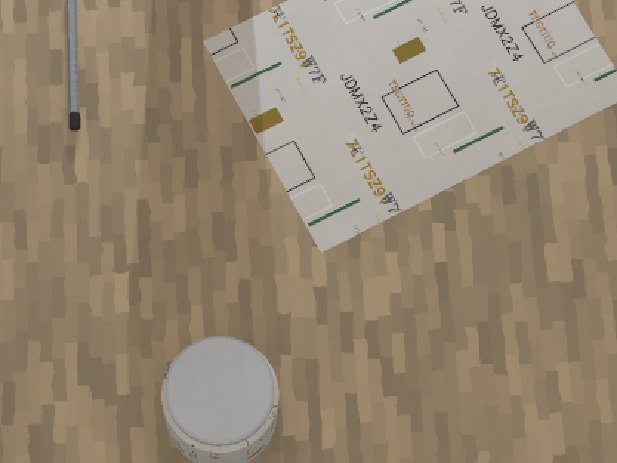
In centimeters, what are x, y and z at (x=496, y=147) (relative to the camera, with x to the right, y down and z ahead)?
(15.6, -7.0, 145.0)

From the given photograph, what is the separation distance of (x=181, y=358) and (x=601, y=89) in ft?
1.442

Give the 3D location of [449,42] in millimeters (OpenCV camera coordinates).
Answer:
(119, -160, 1475)

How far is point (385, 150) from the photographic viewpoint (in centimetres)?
144.5

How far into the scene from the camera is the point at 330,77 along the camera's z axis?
4.798 ft

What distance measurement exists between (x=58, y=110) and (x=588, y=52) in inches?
17.65

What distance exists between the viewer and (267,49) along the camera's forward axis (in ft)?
4.816

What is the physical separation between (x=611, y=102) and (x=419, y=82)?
162 mm

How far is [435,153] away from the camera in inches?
56.94

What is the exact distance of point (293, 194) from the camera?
56.36 inches

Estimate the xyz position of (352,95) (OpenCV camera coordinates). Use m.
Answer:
(0.037, -0.114, 1.458)

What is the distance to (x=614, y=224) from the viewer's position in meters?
1.434

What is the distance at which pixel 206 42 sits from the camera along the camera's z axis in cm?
146.8

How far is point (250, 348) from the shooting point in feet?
4.239

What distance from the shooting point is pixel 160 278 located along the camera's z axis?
4.617ft
